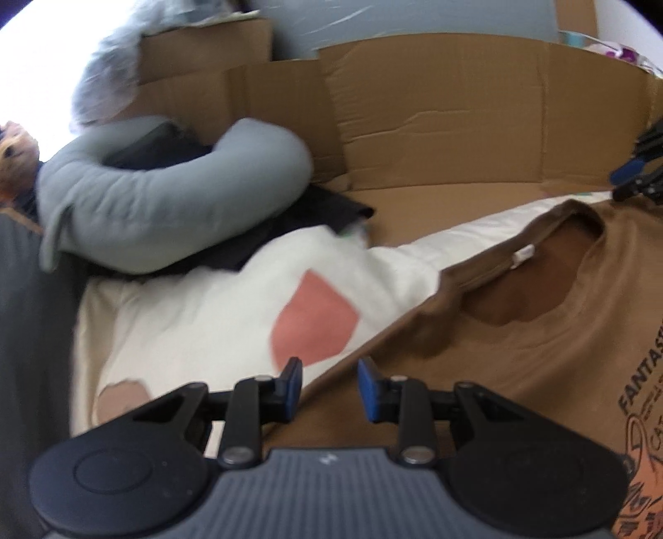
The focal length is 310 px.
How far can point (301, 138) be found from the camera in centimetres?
39.2

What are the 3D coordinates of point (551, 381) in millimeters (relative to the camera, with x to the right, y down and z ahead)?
(160, 66, 172)

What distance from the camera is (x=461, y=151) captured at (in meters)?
0.37

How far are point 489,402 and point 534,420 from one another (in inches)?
0.75

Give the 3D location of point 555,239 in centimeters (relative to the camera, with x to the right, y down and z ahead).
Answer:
(23.1, -5.0, 25.0)

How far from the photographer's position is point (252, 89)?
32.8 centimetres

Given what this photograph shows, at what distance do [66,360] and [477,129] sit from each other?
0.54 m

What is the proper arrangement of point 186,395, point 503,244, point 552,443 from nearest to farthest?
point 552,443, point 186,395, point 503,244

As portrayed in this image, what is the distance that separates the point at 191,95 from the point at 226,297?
0.29m

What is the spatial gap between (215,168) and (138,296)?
0.14 m

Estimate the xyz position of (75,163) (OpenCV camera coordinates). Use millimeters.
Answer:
(-242, -120, 203)

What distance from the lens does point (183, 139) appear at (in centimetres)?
33.7

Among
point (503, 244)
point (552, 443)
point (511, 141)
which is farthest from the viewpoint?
point (511, 141)

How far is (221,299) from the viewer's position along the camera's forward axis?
0.22 meters

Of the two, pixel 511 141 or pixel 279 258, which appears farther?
pixel 511 141

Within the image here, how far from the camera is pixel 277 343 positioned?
202 mm

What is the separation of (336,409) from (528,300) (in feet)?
0.58

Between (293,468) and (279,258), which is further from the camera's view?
(279,258)

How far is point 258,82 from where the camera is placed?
32.2cm

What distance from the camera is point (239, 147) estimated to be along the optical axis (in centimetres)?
26.4

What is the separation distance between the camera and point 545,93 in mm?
273

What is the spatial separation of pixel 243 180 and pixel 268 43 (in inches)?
8.46

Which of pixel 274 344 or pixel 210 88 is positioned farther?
pixel 210 88
